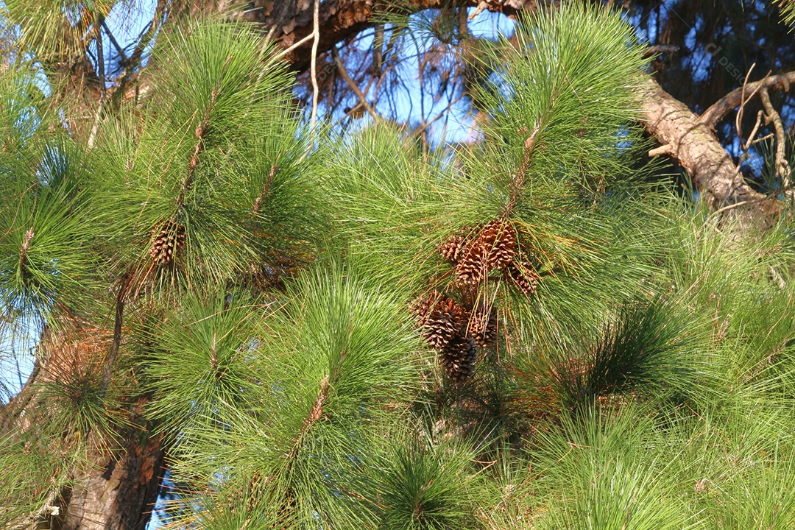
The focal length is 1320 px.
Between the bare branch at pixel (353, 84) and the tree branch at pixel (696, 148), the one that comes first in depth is the tree branch.
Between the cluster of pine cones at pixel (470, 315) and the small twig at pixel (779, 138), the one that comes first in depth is the cluster of pine cones.
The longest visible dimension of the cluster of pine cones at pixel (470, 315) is 20 cm.
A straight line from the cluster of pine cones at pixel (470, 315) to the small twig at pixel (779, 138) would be 102 cm long.
